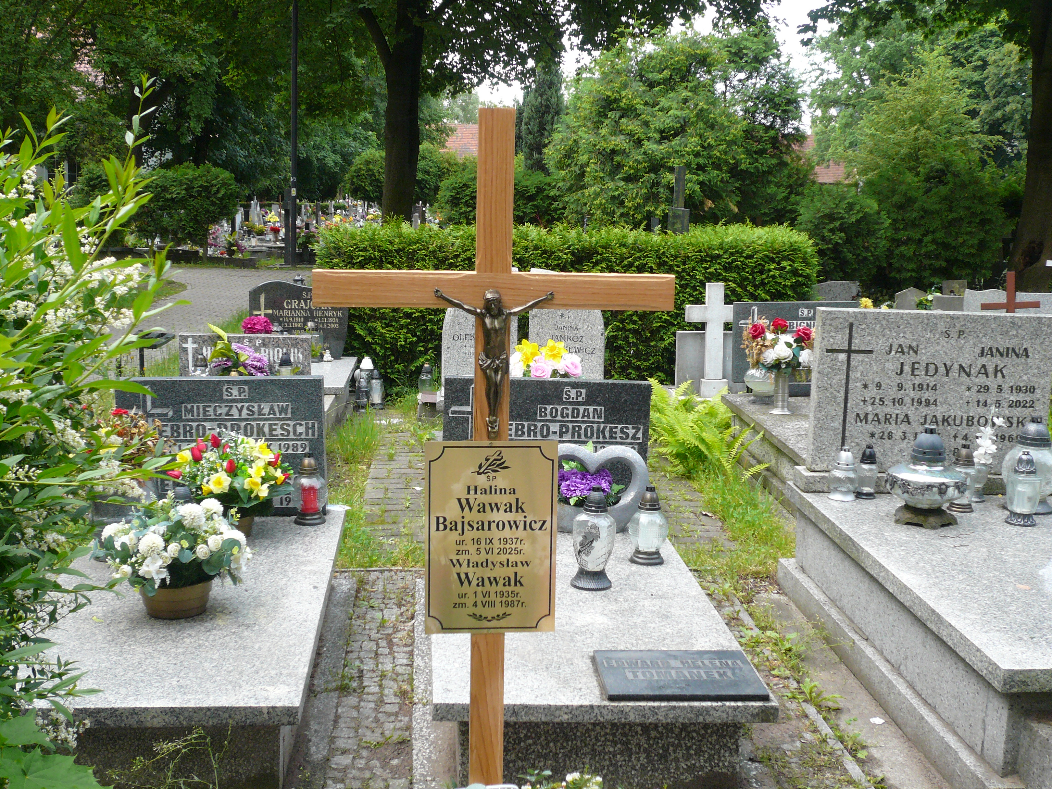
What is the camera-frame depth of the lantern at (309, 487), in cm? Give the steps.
Edges: (310, 456), (309, 525)
True size across the view ≈ 25.1 cm
Size in the image = √((310 - 309)² + (525 - 456)²) = 69 px
Focal length ≈ 1280 px
Distance = focal length × true size / size in the image = 1280 × 25.1 / 69 = 465.6 cm
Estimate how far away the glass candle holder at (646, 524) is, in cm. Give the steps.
Edges: (648, 485), (648, 565)
True size across the view ≈ 26.9 cm
Size in the image = 565 - 485 = 80 px
Distance = focal length × true size / size in the image = 1280 × 26.9 / 80 = 430.4 cm
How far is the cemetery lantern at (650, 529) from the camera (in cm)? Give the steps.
Edges: (648, 485), (648, 565)
True size across the view ≈ 26.9 cm
Size in the image = 565 - 485 = 80 px
Distance = focal length × true size / size in the image = 1280 × 26.9 / 80 = 430.4 cm
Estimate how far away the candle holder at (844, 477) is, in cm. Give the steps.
Edges: (844, 446), (844, 501)
True size across the view ≈ 20.9 cm
Size in the image = 501 - 446 = 55 px
Distance = focal length × true size / size in the image = 1280 × 20.9 / 55 = 486.4 cm
